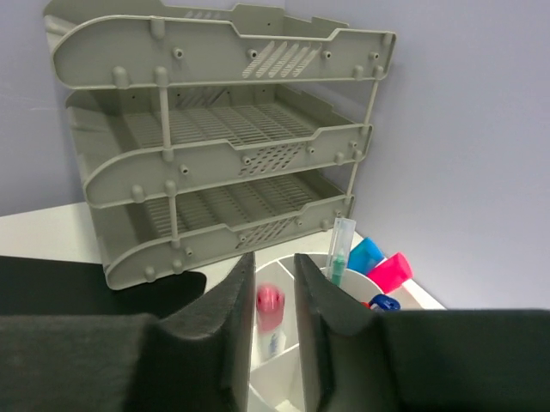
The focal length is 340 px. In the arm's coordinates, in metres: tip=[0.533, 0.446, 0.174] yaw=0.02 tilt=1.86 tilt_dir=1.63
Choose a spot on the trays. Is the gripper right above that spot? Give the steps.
Trays: pixel (223, 163)
Going straight down, the gripper lands at: (256, 380)
Offset right in the image: about -0.046 m
Offset up in the image: about 0.196 m
Image right, in the arm's axes = (cos(yaw), sin(yaw)) = (cos(0.02), sin(0.02)) = (1.000, 0.020)
Image up, in the arm's axes = (-sin(yaw), cos(yaw)) = (-0.020, 1.000)
Move = offset right * image right + offset up * image up = -0.046 * (1.000, 0.020) + 0.196 * (-0.020, 1.000) = (-0.050, 0.195) m
Goal = tip + move = (0.533, 0.446) + (-0.050, 0.195) = (0.483, 0.641) m
Length of the move = sqrt((-0.050)^2 + 0.195^2) = 0.201 m
Lined up (within 0.02 m)? 0.201 >= 0.02, so no
